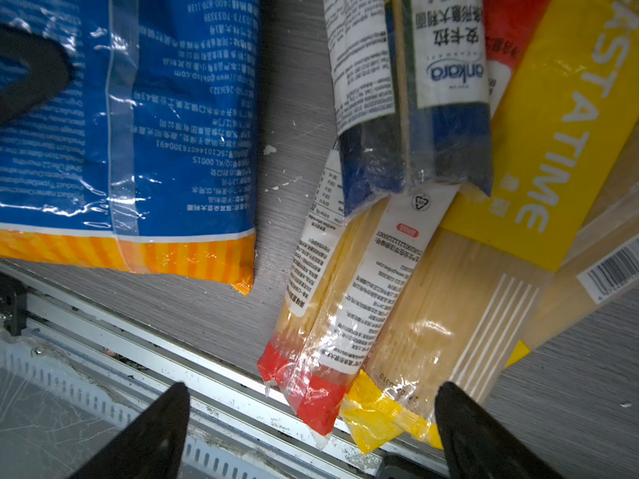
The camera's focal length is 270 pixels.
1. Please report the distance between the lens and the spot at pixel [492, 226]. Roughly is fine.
15 centimetres
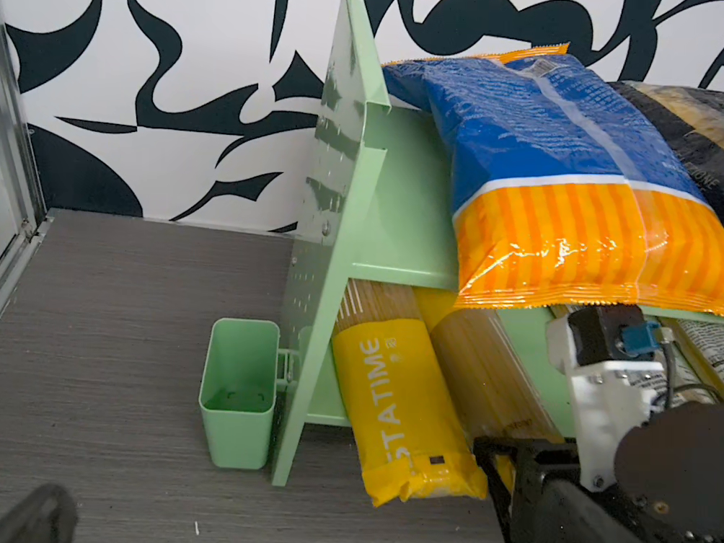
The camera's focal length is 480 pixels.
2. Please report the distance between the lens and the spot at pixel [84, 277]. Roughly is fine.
56 centimetres
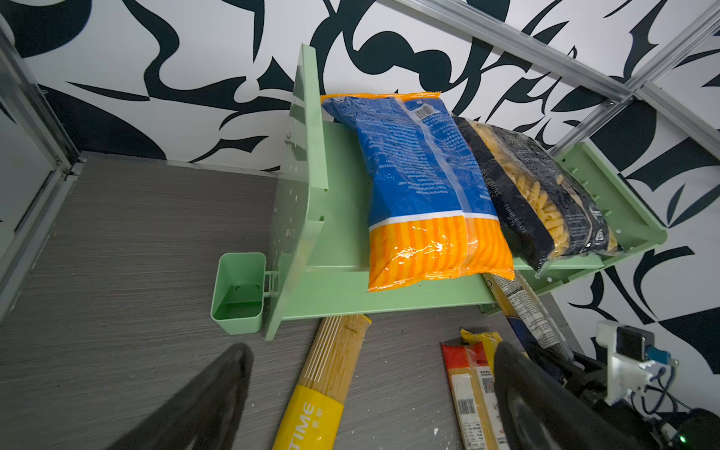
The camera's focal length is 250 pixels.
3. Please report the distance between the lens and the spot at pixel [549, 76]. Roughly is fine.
59 centimetres
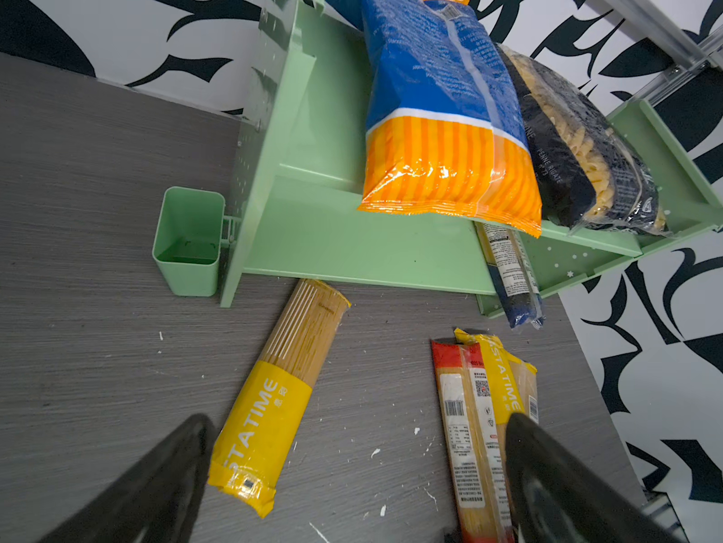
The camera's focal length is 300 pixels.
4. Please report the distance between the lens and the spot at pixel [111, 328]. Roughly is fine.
34 centimetres
